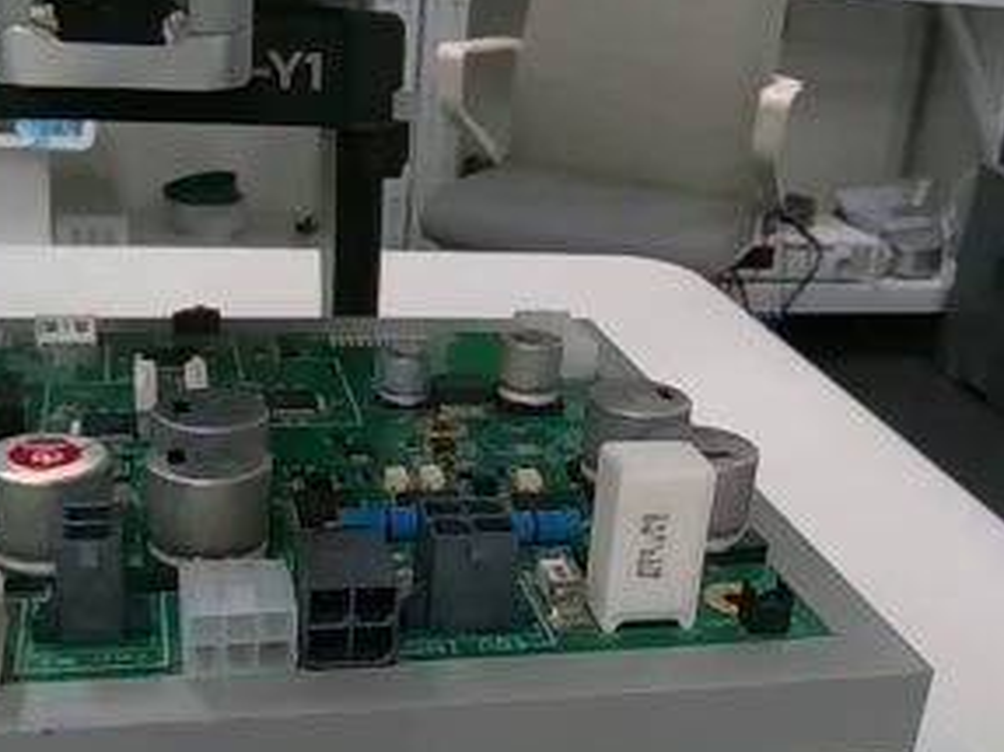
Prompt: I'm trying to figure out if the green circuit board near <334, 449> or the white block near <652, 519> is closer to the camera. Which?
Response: the white block

